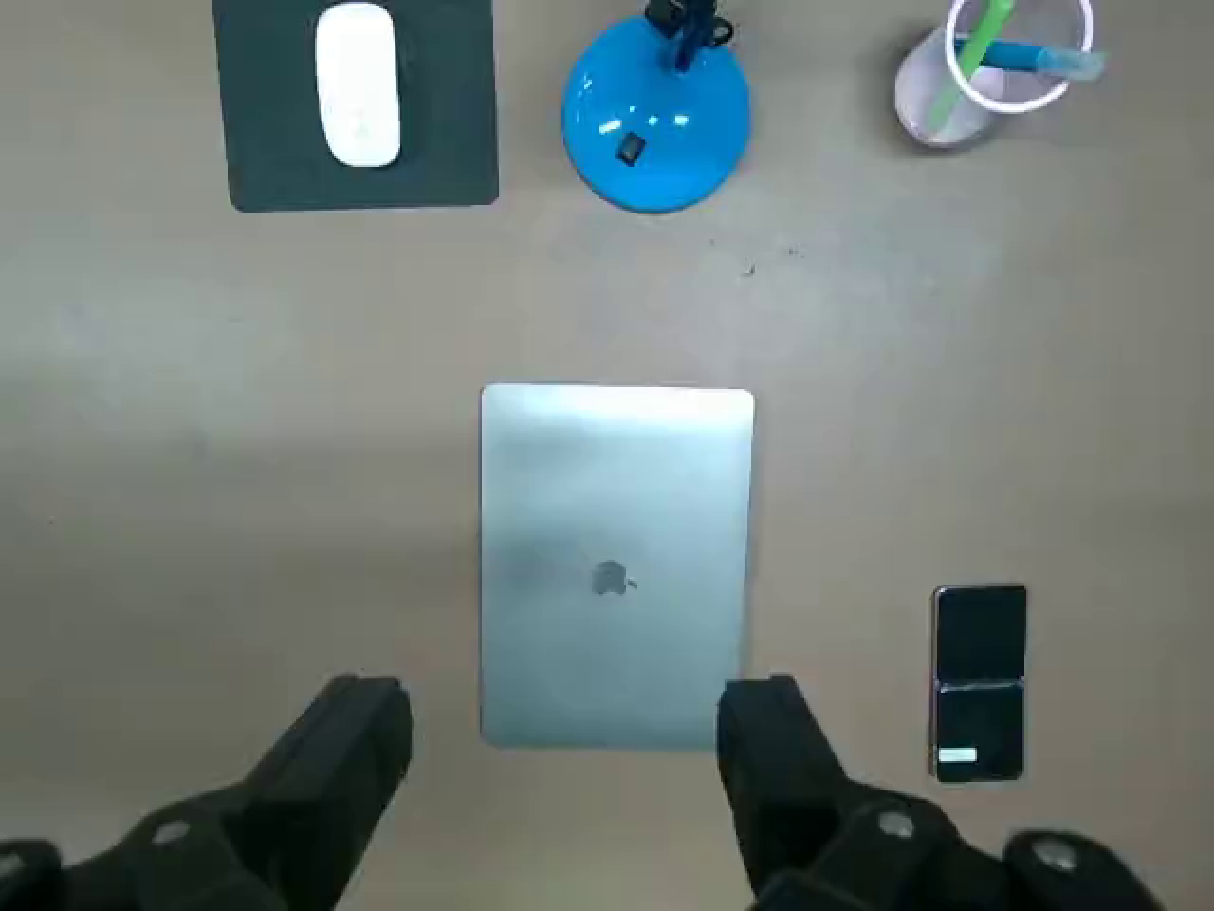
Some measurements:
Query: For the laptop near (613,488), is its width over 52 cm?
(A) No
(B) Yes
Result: (A)
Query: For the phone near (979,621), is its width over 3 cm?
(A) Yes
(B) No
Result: (A)
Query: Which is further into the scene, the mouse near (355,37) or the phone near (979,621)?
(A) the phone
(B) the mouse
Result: (A)
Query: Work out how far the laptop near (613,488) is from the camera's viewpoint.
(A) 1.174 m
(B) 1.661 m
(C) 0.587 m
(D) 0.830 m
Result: (C)
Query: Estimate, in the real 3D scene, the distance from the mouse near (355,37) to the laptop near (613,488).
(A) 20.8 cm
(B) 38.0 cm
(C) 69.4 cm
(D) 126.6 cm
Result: (B)
